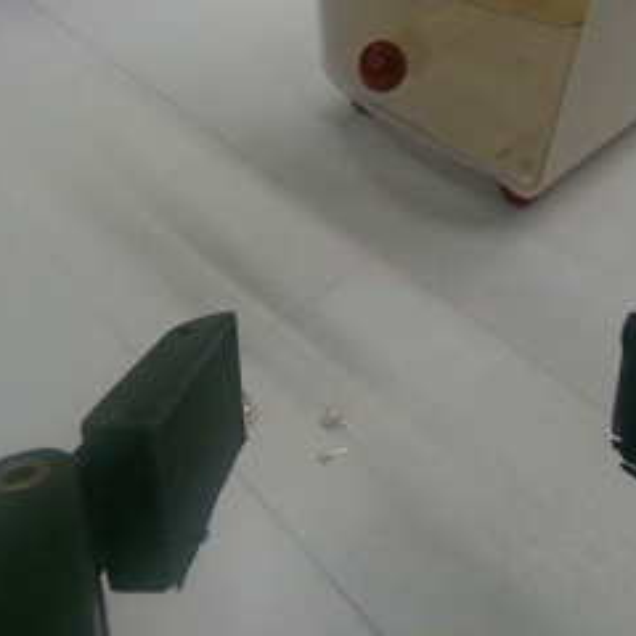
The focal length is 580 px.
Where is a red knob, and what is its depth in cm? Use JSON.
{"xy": [380, 59], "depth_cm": 20.0}
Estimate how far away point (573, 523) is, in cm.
15.8
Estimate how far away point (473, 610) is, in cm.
14.4
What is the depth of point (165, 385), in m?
0.075
